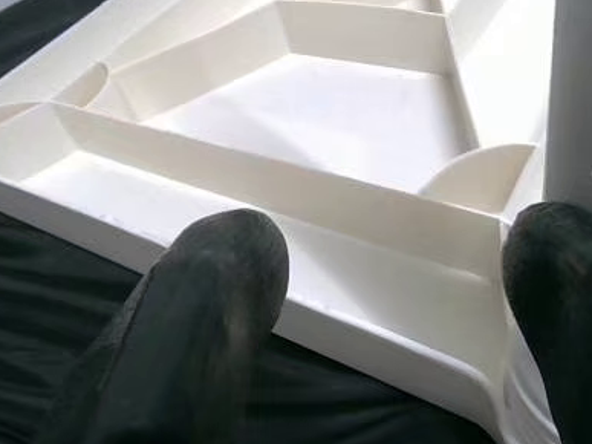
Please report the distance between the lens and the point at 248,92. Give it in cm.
29.6 centimetres.
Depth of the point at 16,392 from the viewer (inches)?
Looks like 8.7 inches.
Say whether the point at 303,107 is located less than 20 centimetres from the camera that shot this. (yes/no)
No
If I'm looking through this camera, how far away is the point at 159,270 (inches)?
I'd say 3.1 inches.
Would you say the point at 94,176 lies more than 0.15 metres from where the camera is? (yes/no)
Yes
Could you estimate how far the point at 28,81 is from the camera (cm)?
Approximately 29.9 centimetres.
